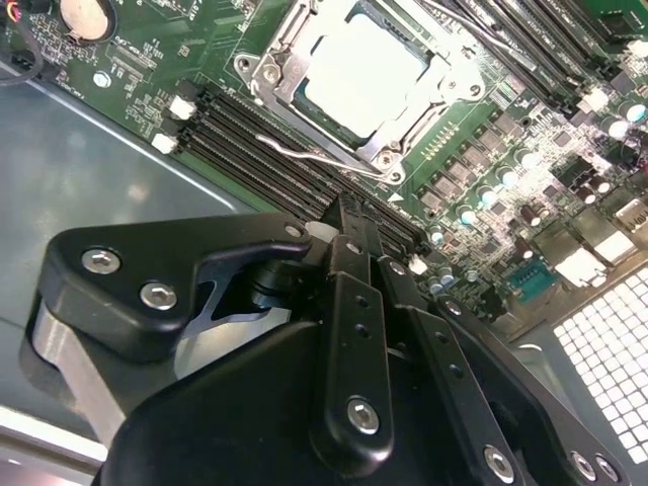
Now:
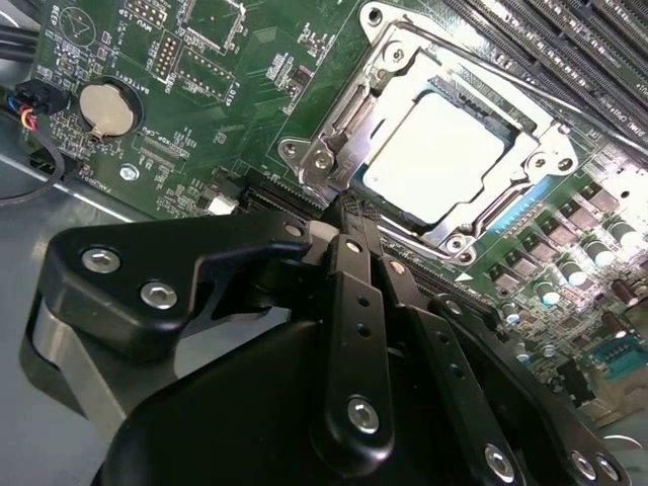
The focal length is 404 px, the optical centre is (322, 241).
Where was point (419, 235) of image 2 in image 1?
[354, 151]
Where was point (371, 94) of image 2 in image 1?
[310, 13]
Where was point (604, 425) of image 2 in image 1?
[516, 338]
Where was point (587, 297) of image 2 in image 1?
[502, 222]
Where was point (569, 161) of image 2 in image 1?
[478, 88]
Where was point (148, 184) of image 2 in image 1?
[118, 93]
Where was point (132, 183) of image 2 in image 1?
[104, 91]
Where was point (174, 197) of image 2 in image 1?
[141, 107]
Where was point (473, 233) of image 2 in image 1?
[400, 151]
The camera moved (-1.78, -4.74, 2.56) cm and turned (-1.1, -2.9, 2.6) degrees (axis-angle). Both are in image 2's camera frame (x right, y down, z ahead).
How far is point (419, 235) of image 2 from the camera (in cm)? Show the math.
Match in image 1: (354, 151)
Lens distortion: small
Corrected for the turn = (354, 151) rotated by (1.1, 2.9, -2.6) degrees = (371, 141)
Parallax in y = 141 - 235 = -94 px
Pixels from centre = 141 - 241 = -100 px
Depth = (focal length * move down - pixels from centre * move ahead) / parallax = (404 * (-4.74) - (-100) * 2.56) / (-94) = (-1914.96 - (-256)) / (-94) = -1658.96 / (-94) = 17.6 cm
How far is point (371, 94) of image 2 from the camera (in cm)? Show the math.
Match in image 1: (310, 13)
Lens distortion: small
Corrected for the turn = (310, 13) rotated by (1.1, 2.9, -2.6) degrees = (320, 3)
Parallax in y = 3 - 94 = -91 px
Pixels from centre = 3 - 241 = -238 px
Depth = (focal length * move down - pixels from centre * move ahead) / parallax = (404 * (-4.74) - (-238) * 2.56) / (-91) = (-1914.96 - (-609.28)) / (-91) = -1305.68 / (-91) = 14.3 cm
